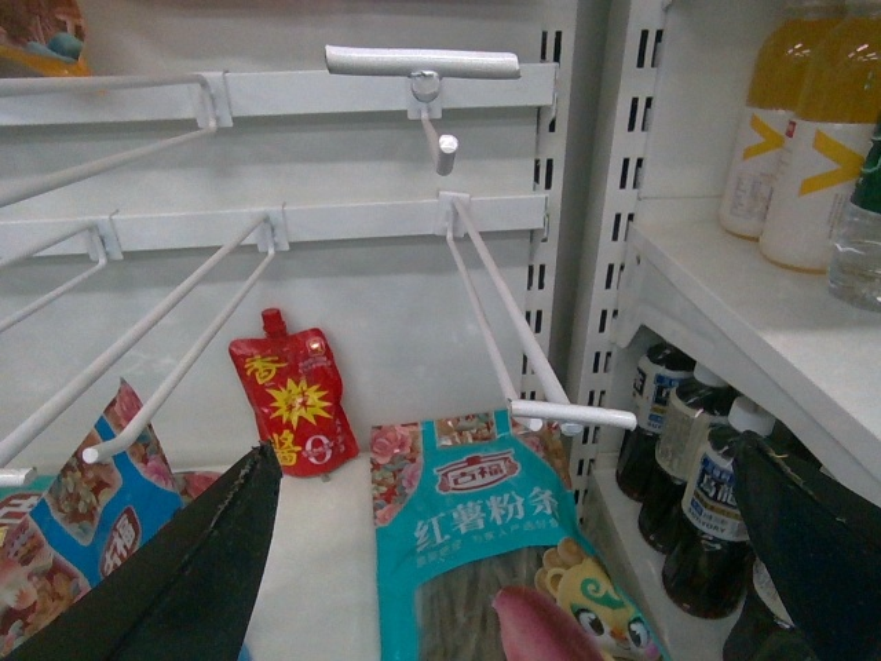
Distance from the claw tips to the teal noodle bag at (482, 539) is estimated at 36.5 cm.
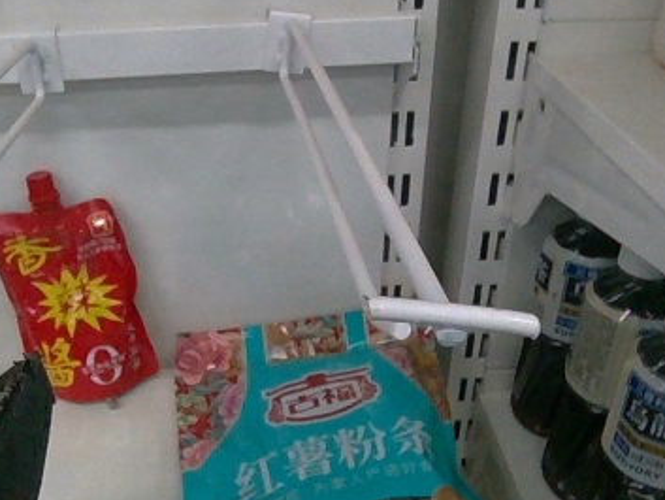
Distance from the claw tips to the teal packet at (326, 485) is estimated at 36.4 cm.
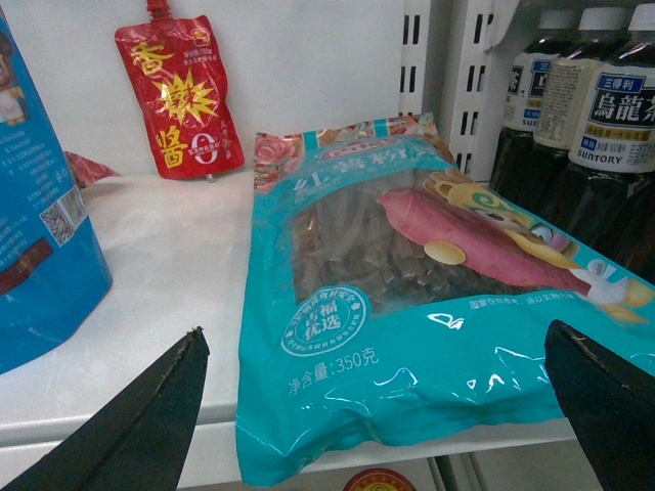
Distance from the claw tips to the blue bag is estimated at 19.7 cm.
